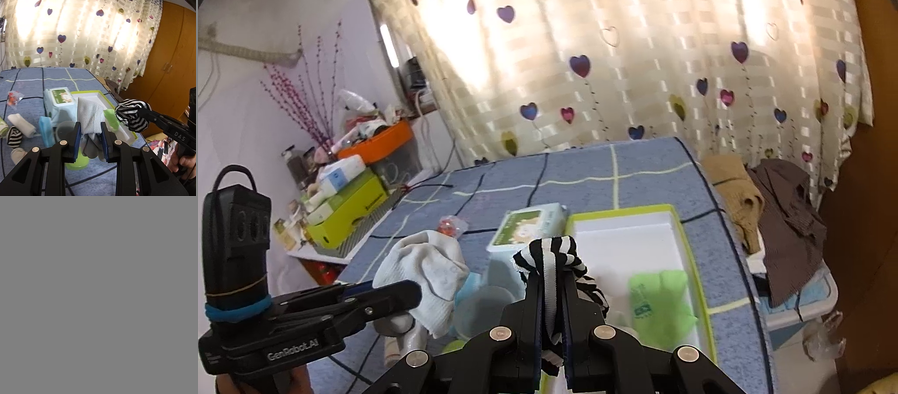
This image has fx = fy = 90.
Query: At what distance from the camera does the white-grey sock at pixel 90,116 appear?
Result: The depth is 0.106 m.
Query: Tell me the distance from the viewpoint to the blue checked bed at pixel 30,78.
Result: It's 0.383 m away.
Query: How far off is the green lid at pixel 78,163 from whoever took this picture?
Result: Depth: 0.150 m.
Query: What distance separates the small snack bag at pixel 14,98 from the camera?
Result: I'd say 0.230 m.
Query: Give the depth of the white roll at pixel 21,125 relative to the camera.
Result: Roughly 0.180 m from the viewpoint.
